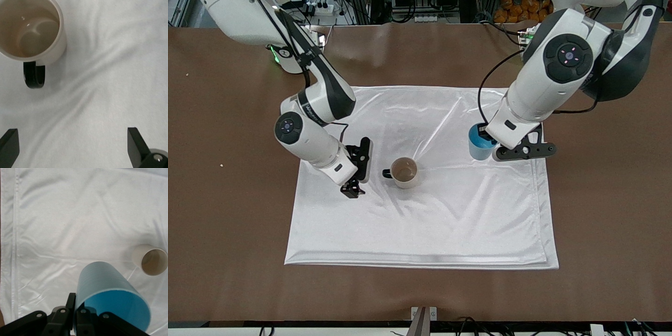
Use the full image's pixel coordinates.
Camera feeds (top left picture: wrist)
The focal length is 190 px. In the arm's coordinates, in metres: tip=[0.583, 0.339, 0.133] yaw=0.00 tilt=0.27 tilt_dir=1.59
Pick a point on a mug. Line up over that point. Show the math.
Mug: pixel (27, 27)
Where the gripper would land: (78, 114)
Offset right in the image ~ -0.084 m
Offset up in the image ~ 0.142 m
Image right, in the arm's axes = (cos(yaw), sin(yaw)) = (cos(0.00), sin(0.00)) = (1.000, 0.000)
Image up, in the arm's axes = (-sin(yaw), cos(yaw)) = (0.000, 1.000)
Move = offset right * image right + offset up * image up = -0.084 * (1.000, 0.000) + 0.142 * (0.000, 1.000) = (-0.084, 0.142) m
New position = tip + move = (0.583, 0.339) + (-0.084, 0.142) = (0.499, 0.481) m
Length of the move = sqrt((-0.084)**2 + 0.142**2) = 0.165 m
Lined up to begin with (within 0.02 m)? 0.165 >= 0.02, so no
